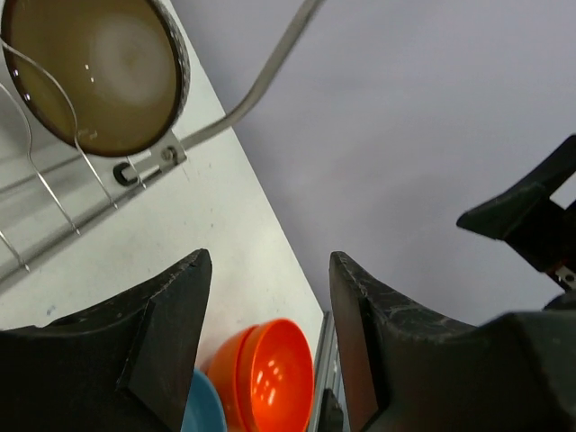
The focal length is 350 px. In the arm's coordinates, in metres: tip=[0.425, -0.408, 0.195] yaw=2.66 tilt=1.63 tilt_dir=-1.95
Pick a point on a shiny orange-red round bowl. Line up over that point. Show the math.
Shiny orange-red round bowl: at (274, 364)
Going straight down, the gripper lands at: (14, 347)
Gap right in the image ≈ 0.208 m
Gap up in the image ≈ 0.059 m (measured in the arm's xy plane; from this camera angle, the point appears below the landing spot)
Image right, in the arm's axes = (cos(yaw), sin(yaw)) = (cos(2.66), sin(2.66)) = (-0.886, 0.463)
Image up, in the arm's axes = (-sin(yaw), cos(yaw)) = (-0.463, -0.886)
Move = gap right * image right + gap up * image up = 0.208 * (-0.886, 0.463) + 0.059 * (-0.463, -0.886) = (-0.212, 0.044) m
New position = tip + move = (0.425, -0.408) + (-0.212, 0.044) = (0.213, -0.364) m
Distance to move = sqrt((-0.212)^2 + 0.044^2) = 0.217 m
Lined up before the move (within 0.02 m)? 0.217 >= 0.02, so no
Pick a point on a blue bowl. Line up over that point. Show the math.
Blue bowl: at (204, 413)
Going straight down, the gripper lands at: (14, 347)
Gap right in the image ≈ 0.147 m
Gap up in the image ≈ 0.001 m
Image right, in the arm's axes = (cos(yaw), sin(yaw)) = (cos(2.66), sin(2.66)) = (-0.886, 0.463)
Image up, in the arm's axes = (-sin(yaw), cos(yaw)) = (-0.463, -0.886)
Move = gap right * image right + gap up * image up = 0.147 * (-0.886, 0.463) + 0.001 * (-0.463, -0.886) = (-0.131, 0.067) m
New position = tip + move = (0.425, -0.408) + (-0.131, 0.067) = (0.294, -0.341) m
Distance to move = sqrt((-0.131)^2 + 0.067^2) = 0.147 m
Lined up before the move (within 0.02 m)? 0.147 >= 0.02, so no
